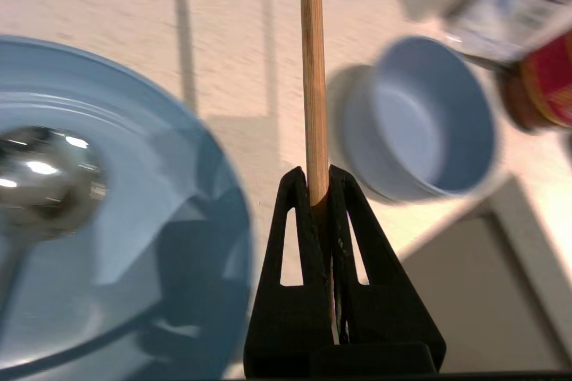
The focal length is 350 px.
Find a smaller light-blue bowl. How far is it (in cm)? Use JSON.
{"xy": [417, 118], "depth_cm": 29.9}
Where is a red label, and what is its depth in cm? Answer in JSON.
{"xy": [569, 97], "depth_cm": 32.3}
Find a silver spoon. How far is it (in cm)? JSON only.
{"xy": [34, 174], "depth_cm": 17.5}
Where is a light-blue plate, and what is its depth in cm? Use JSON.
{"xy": [129, 301], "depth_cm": 18.5}
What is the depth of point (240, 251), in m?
0.200
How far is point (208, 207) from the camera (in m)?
0.208
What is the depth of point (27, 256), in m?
0.171
